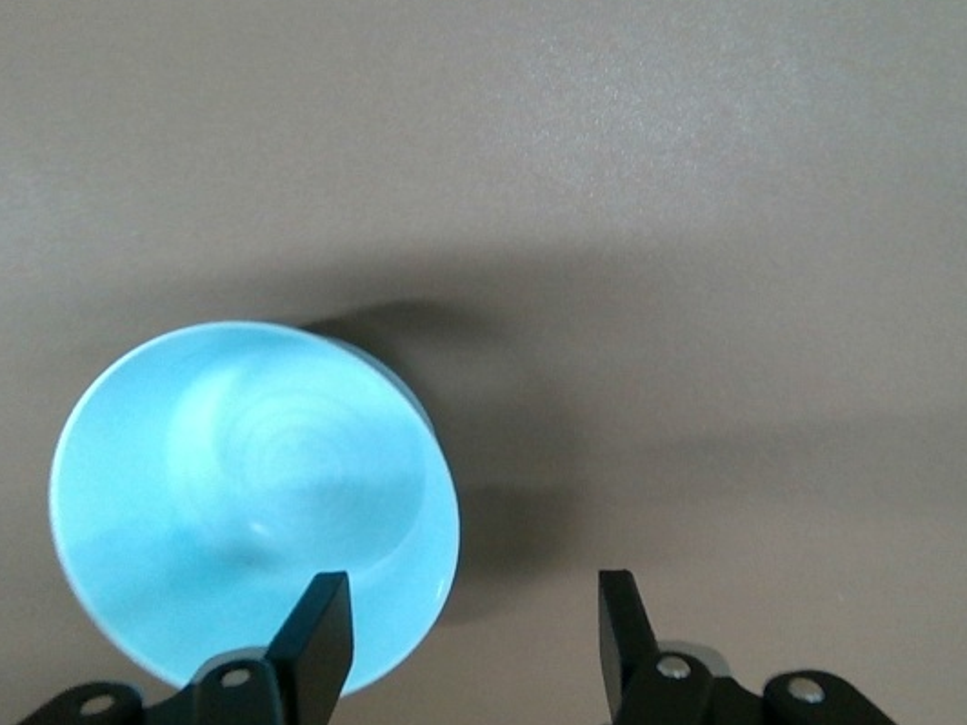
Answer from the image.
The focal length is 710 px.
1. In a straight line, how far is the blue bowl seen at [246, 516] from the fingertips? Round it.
5 inches
